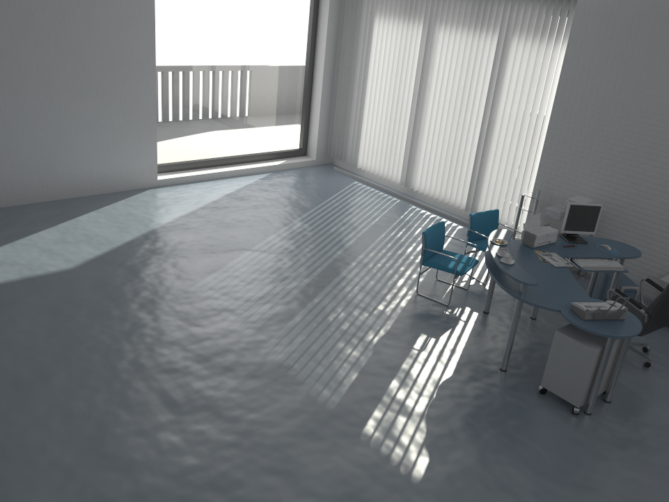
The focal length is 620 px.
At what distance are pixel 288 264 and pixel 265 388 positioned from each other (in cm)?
236

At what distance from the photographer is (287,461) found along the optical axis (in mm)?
4175

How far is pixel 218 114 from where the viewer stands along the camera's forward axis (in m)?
9.69

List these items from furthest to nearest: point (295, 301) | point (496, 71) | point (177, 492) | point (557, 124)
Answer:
point (496, 71) → point (557, 124) → point (295, 301) → point (177, 492)

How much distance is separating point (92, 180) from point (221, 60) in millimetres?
2685

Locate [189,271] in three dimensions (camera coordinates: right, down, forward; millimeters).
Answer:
(-1564, 218, 6647)

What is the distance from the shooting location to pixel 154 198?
28.2ft

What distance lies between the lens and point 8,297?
18.9ft

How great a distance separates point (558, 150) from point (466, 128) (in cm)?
151

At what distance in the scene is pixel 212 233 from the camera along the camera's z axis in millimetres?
7660

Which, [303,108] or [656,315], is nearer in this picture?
[656,315]

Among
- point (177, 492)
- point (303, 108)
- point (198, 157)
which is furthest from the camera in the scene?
point (303, 108)

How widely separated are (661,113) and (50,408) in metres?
6.47

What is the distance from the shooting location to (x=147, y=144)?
28.7 ft

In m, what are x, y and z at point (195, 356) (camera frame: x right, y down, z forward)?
(-1.17, 0.89, 5.19)

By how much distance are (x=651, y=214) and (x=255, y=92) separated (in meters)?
6.10

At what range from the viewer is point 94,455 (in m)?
4.05

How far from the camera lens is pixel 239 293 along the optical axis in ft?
20.7

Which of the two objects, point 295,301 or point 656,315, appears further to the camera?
point 295,301

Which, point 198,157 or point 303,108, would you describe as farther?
point 303,108

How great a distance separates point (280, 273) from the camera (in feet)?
22.3

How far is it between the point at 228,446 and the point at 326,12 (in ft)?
25.5

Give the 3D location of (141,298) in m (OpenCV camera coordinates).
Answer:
(-1.88, 0.46, 6.01)
